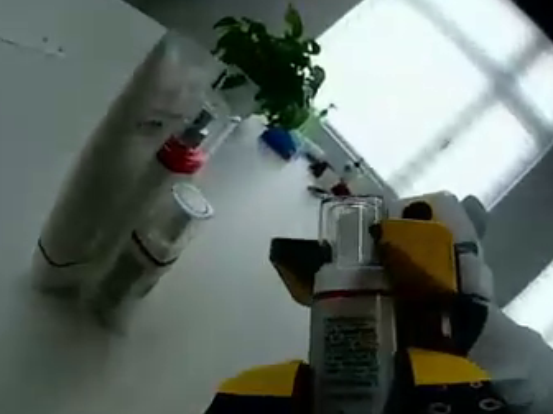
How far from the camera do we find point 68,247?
18.5 centimetres

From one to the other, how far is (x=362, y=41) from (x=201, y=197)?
258.7cm

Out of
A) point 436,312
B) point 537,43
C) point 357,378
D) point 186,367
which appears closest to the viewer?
point 357,378

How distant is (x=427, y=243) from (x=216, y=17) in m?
3.006

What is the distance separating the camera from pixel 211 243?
0.433m

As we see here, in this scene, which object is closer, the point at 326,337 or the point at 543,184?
the point at 326,337

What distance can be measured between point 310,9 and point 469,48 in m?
1.283

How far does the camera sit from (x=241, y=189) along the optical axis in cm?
65.7

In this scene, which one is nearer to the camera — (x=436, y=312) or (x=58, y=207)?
(x=436, y=312)

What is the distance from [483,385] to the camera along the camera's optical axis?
7.1 cm

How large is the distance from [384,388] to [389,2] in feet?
9.386

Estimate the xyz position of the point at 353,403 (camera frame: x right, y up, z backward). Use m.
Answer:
(0.020, -0.058, -0.089)

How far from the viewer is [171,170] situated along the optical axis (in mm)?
211

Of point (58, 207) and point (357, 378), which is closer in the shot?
point (357, 378)

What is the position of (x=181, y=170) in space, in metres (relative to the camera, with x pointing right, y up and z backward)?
(-0.061, 0.023, -0.217)

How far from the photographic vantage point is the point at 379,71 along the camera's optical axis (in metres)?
2.364

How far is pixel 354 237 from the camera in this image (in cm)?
11.8

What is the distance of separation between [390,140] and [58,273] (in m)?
2.453

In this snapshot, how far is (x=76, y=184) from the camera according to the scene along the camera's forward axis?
0.167 m

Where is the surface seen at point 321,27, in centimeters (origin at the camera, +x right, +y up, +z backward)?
(29.6, 137.6, -240.0)

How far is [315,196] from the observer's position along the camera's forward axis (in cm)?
113.8

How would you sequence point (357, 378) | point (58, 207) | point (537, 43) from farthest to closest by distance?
point (537, 43), point (58, 207), point (357, 378)

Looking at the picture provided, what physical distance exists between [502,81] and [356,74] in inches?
44.75
